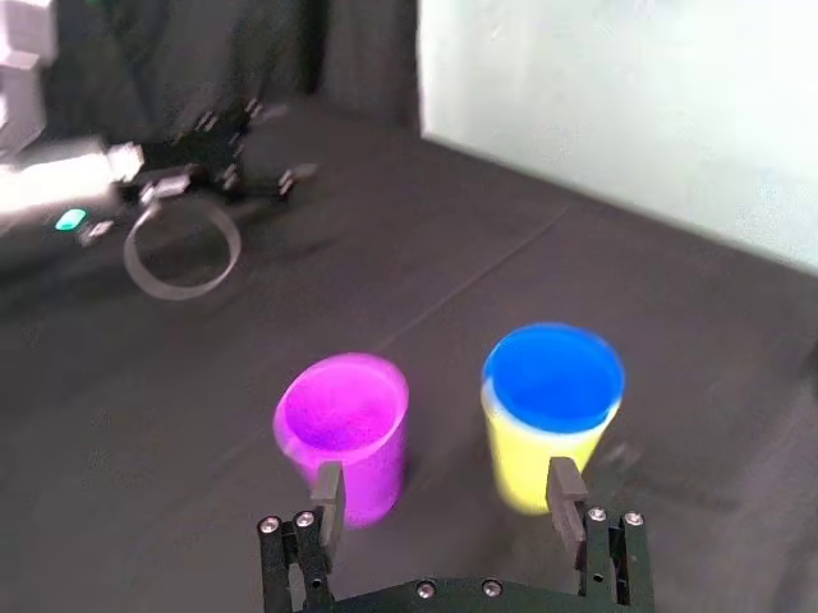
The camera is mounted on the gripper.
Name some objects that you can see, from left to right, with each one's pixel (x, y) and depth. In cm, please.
purple cup: [348, 409], 29.4 cm
yellow cup: [548, 391], 27.9 cm

